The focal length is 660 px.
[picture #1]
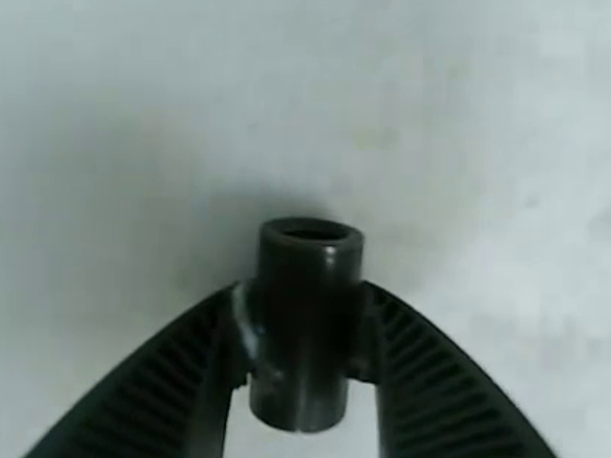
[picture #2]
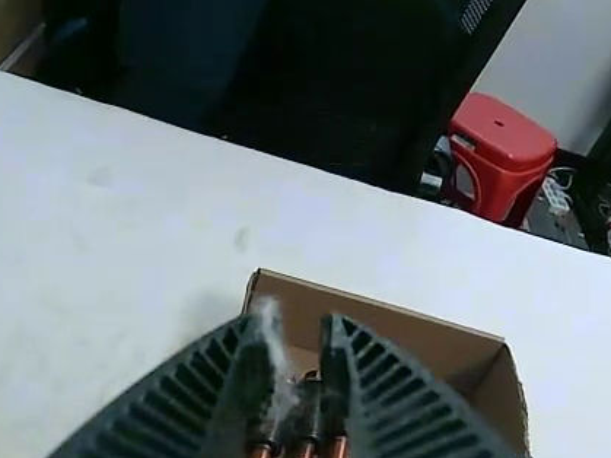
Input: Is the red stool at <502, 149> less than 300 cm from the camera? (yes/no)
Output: yes
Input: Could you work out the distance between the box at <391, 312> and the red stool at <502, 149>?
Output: Roughly 95.1 cm.
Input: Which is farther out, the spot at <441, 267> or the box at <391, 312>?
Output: The spot at <441, 267>, I'd say.
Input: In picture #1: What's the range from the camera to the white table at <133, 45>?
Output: 13.5 cm, roughly.
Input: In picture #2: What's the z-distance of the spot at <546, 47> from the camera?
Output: 186.3 cm or so.
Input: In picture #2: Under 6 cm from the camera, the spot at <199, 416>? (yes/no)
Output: no
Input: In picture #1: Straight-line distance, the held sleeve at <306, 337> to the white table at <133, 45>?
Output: 6.9 cm or so.
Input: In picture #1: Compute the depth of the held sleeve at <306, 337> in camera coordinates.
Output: Its depth is about 12.0 cm.
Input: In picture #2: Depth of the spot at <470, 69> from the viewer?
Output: I'd estimate 64.6 cm.
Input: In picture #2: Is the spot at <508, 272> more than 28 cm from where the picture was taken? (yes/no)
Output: yes
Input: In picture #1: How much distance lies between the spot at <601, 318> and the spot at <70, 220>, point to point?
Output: Estimated: 12.1 cm.
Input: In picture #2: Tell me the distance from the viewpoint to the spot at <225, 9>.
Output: Roughly 54.0 cm from the viewpoint.
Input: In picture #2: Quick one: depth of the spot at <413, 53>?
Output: It's about 63.9 cm away.
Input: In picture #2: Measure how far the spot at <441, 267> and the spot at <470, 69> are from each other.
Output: Estimated: 25.8 cm.
